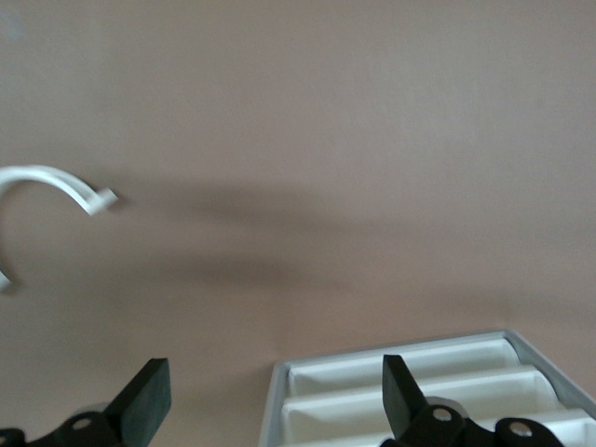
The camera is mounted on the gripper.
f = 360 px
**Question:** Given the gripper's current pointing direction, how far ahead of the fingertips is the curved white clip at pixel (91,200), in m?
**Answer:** approximately 0.225 m

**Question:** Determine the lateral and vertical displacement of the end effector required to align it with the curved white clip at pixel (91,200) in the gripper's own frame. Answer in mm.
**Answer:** left 213 mm, up 71 mm

